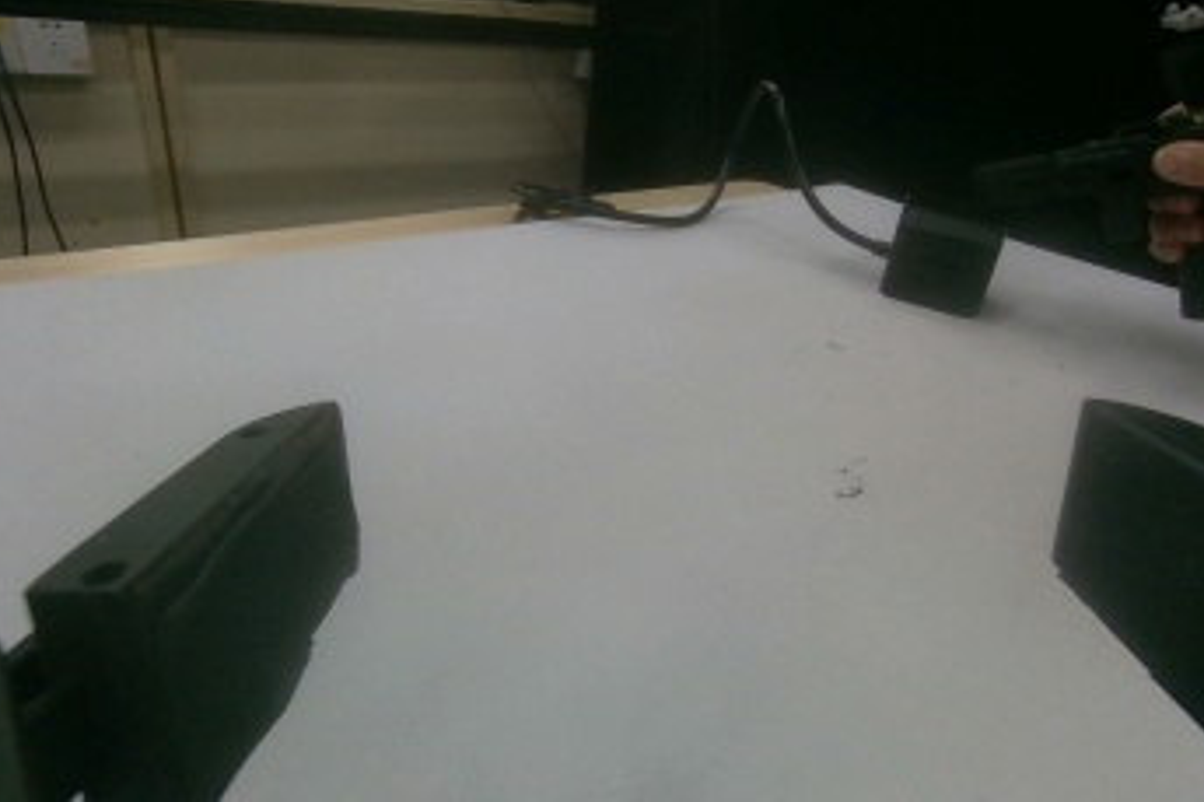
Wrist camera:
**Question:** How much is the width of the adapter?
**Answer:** Roughly 5.5 cm

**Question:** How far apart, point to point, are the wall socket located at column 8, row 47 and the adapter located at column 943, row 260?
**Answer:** Roughly 130.8 cm

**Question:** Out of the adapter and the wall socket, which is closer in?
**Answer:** The adapter

